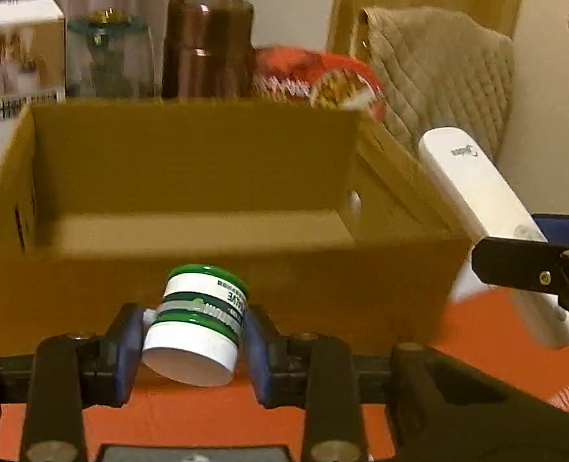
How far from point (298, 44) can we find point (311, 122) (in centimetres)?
43.3

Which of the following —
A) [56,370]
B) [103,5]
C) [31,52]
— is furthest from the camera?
[103,5]

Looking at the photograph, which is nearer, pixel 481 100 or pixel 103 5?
pixel 481 100

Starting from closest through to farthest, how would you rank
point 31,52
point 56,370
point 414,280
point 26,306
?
point 56,370 → point 26,306 → point 414,280 → point 31,52

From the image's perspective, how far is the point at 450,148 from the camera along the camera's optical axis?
0.210 metres

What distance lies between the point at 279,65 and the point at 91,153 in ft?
1.047

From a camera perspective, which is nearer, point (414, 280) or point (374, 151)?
point (414, 280)

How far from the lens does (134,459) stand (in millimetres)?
59

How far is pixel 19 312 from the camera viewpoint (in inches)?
9.88

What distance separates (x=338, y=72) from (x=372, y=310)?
41.3 cm

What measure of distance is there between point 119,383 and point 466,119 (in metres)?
0.931

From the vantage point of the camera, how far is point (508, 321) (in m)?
0.454

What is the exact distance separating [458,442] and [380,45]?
0.743m

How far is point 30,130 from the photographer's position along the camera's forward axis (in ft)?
1.203

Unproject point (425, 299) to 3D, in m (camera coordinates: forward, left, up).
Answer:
(0.351, -0.107, -0.052)

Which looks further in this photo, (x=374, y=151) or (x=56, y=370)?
(x=374, y=151)

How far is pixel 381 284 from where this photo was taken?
320mm

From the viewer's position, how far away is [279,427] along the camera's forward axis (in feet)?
1.067

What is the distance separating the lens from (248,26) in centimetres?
55.5

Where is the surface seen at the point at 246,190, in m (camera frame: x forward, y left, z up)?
(0.498, 0.039, 0.042)

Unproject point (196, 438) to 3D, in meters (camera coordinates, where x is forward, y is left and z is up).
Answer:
(0.305, 0.055, -0.143)

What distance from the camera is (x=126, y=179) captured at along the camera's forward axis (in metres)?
0.449

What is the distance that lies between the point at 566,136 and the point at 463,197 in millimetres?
887
